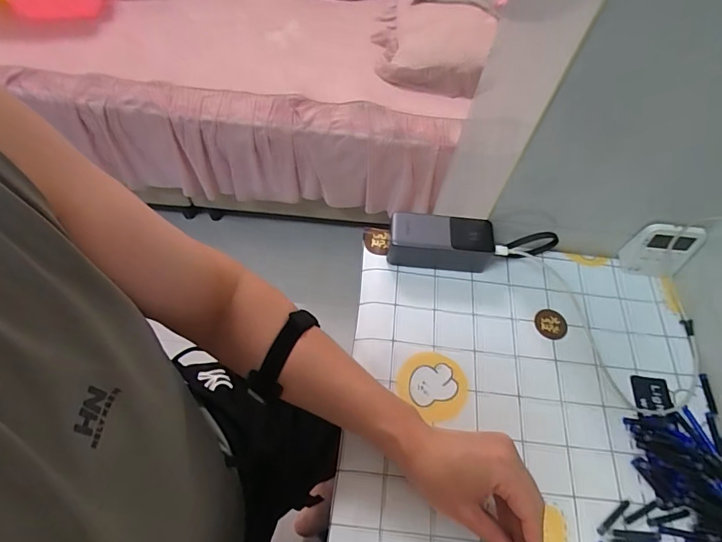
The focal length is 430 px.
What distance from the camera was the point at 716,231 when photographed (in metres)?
0.516

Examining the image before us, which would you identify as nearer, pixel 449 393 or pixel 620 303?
pixel 449 393

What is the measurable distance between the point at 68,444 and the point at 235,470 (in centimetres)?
31.4

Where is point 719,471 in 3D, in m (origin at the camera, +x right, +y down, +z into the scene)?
(0.376, 0.210, 0.452)

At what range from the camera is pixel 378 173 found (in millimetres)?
1110

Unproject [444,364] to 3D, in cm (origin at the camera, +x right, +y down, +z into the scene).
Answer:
(9.7, 10.9, 50.0)

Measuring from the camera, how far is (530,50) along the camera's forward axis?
1.105 meters

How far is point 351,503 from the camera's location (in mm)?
430

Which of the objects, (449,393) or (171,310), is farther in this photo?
(449,393)

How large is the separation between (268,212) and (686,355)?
44.69 inches

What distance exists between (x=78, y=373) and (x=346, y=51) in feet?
3.771

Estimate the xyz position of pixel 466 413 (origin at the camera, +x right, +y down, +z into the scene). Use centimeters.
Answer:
(11.7, 15.7, 47.7)

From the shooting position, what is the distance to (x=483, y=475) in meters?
0.358

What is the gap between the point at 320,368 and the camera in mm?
402

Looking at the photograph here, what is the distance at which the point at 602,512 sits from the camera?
0.436 meters

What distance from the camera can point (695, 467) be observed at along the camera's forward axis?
45.1 cm

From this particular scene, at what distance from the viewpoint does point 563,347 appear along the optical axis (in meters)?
0.526

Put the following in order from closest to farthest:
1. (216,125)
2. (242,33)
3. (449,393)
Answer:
(449,393)
(216,125)
(242,33)

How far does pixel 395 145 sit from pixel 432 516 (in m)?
0.834

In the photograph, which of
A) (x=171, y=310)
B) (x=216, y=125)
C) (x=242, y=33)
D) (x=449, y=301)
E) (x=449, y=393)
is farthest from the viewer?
(x=242, y=33)

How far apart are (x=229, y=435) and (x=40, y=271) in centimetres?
37.2

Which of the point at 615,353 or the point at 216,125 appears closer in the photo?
the point at 615,353

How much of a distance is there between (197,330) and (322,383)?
129 mm
